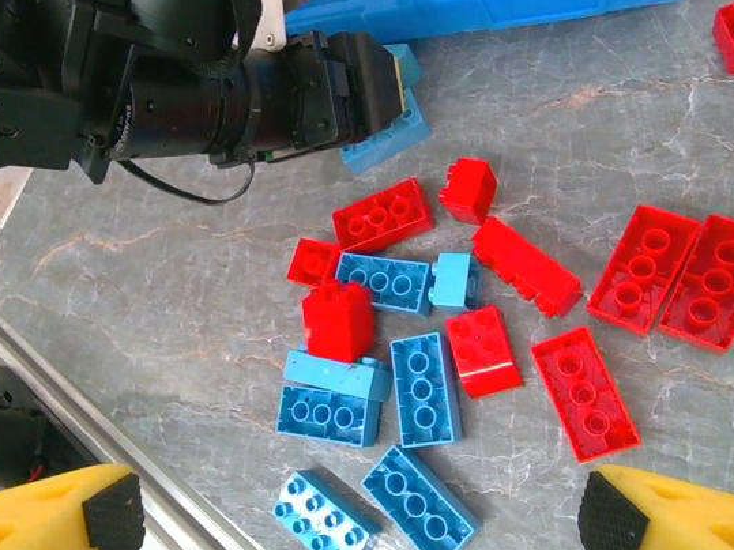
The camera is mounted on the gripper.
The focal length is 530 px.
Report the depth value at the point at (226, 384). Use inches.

15.7 in

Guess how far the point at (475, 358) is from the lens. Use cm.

30.6 cm

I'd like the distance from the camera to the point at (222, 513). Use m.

0.371 m

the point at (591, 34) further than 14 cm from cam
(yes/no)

yes

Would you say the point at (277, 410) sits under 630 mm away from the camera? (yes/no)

yes

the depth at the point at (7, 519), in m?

0.069 m

